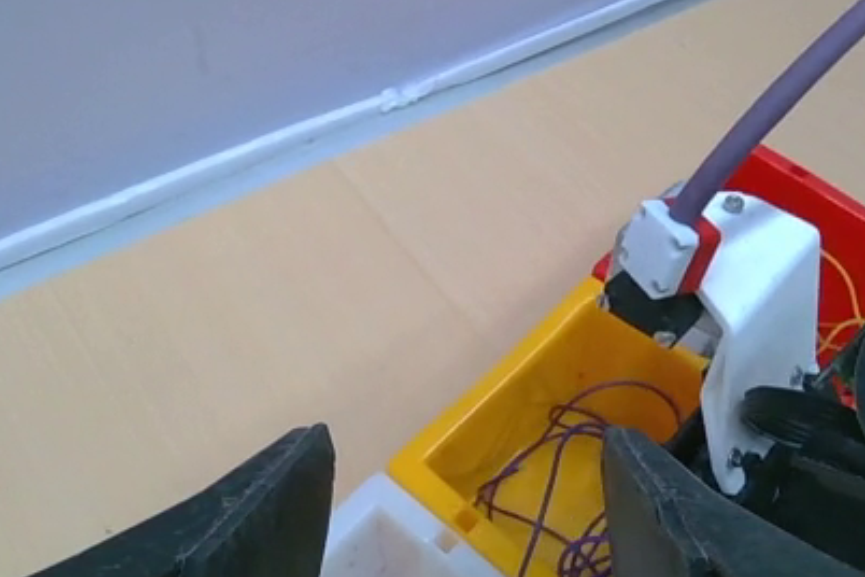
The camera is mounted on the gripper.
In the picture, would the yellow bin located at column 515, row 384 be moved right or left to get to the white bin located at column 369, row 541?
left
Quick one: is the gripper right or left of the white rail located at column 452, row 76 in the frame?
right
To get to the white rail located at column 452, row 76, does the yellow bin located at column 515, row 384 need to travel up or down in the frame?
up
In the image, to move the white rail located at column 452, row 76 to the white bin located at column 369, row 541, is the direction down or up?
down
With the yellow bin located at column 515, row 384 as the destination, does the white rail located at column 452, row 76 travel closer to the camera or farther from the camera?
closer
